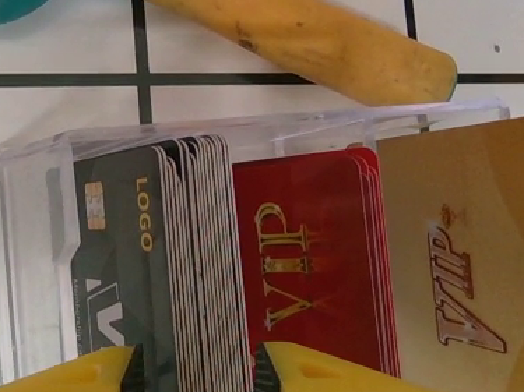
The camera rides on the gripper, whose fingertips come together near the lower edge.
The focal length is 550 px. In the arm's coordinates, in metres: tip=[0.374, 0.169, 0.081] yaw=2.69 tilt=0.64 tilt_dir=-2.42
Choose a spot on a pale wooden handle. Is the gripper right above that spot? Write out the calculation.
Pale wooden handle: pixel (317, 39)
Spot straight below the gripper: (131, 318)
Error right in the picture ≈ 0.051 m
Error up in the picture ≈ 0.080 m
Picture right, in the arm's axes = (cos(yaw), sin(yaw)) = (cos(2.69), sin(2.69)) = (-0.900, 0.436)
Picture up, in the arm's axes = (-sin(yaw), cos(yaw)) = (-0.436, -0.900)
Move = error right × picture right + error up × picture up = 0.051 × (-0.900, 0.436) + 0.080 × (-0.436, -0.900) = (-0.081, -0.050) m
Goal = tip + move = (0.374, 0.169) + (-0.081, -0.050) = (0.293, 0.119) m
Length of the move = √((-0.081)² + (-0.050)²) = 0.095 m
Lined up (within 0.02 m)? 0.095 ≥ 0.02, so no
